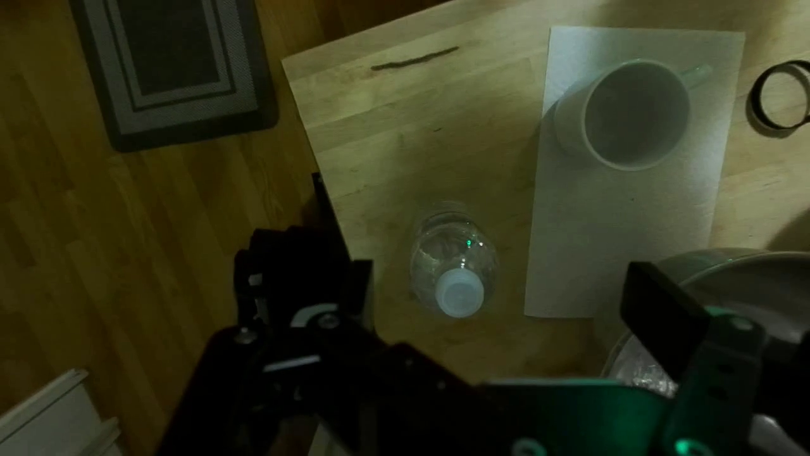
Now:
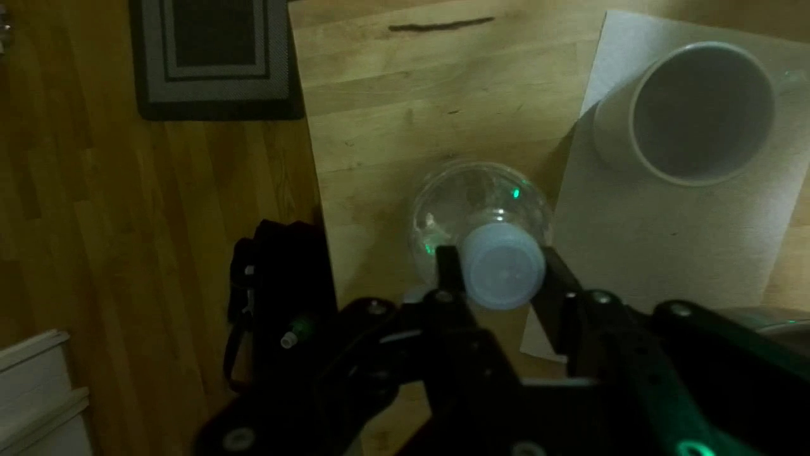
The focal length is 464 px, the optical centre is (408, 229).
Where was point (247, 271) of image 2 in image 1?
[251, 281]
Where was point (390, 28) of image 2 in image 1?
[372, 68]
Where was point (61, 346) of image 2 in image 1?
[82, 383]
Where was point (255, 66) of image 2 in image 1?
[220, 82]
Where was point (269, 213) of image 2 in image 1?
[260, 221]
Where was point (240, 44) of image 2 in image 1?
[200, 63]
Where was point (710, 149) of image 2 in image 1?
[649, 134]
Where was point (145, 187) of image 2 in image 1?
[133, 218]
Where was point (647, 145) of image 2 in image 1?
[599, 133]
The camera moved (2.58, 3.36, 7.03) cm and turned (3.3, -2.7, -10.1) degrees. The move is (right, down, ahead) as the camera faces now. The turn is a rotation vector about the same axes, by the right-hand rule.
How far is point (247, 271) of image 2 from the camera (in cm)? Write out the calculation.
Same point in image 1: (251, 281)
Lens distortion: small
With the camera's turn undone = (251, 281) rotated by (-3.3, 2.7, 10.1) degrees = (265, 281)
Disparity in x = 265 - 247 = 18 px
Pixels from centre = 265 - 408 = -143 px
Depth = (focal length × move right - pixels from centre × move ahead) / disparity = (464 × 2.58 - (-143) × 7.03) / 18 = (1197.12 - (-1005.29)) / 18 = 2202.41 / 18 = 122.4 cm
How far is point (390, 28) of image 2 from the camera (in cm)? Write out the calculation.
Same point in image 1: (372, 68)
Lens distortion: small
With the camera's turn undone = (372, 68) rotated by (-3.3, 2.7, 10.1) degrees = (420, 96)
Disparity in y = 96 - 28 = 68 px
Pixels from centre = 96 - 229 = -133 px
Depth = (focal length × move down - pixels from centre × move ahead) / disparity = (464 × 3.36 - (-133) × 7.03) / 68 = (1559.04 - (-934.99)) / 68 = 2494.03 / 68 = 36.7 cm
